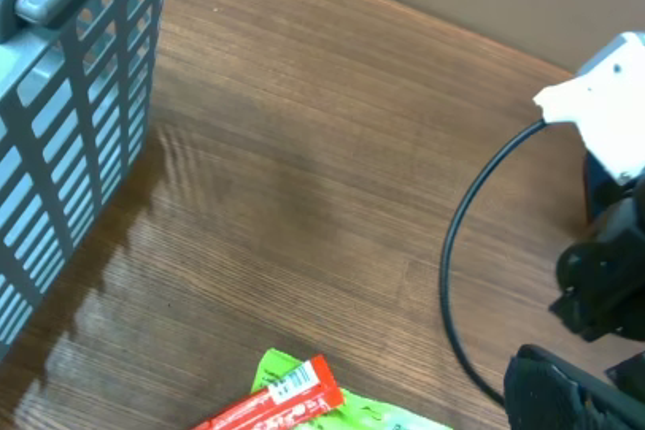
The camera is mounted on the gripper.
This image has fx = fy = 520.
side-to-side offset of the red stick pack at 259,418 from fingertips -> Should be 0.005m to the right.
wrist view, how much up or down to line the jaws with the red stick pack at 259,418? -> The red stick pack at 259,418 is 0.206m down.
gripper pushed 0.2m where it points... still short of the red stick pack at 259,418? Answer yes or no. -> No
